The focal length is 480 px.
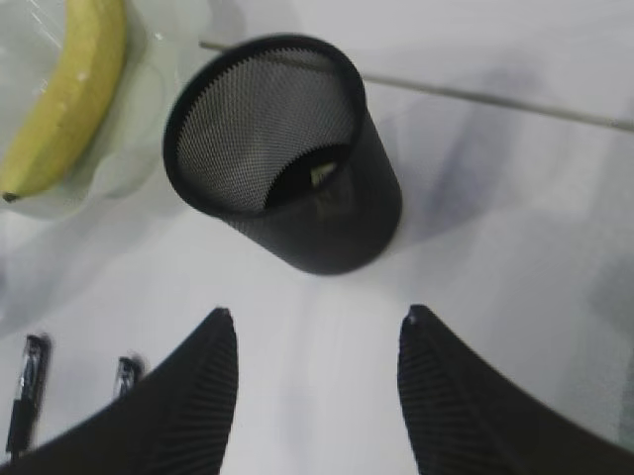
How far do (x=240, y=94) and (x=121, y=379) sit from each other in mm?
175

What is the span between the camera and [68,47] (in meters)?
0.35

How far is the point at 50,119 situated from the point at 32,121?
0.01m

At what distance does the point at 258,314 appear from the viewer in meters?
0.27

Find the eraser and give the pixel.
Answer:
(322, 174)

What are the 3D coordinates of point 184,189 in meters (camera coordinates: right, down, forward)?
(-0.051, -0.011, 0.187)

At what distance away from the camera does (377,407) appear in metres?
0.23

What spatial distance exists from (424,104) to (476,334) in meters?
0.13

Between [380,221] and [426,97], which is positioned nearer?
[380,221]

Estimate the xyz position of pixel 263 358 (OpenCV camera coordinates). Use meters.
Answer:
(-0.029, 0.075, 0.258)

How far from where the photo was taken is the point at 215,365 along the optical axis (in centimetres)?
9.7

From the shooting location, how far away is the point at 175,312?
0.934 ft

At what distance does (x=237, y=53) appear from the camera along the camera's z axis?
0.655 feet

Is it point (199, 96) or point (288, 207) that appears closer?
point (288, 207)

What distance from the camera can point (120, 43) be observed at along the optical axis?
0.36m

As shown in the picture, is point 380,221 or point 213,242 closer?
point 380,221

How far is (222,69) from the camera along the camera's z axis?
20.2 cm

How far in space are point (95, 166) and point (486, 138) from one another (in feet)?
0.86
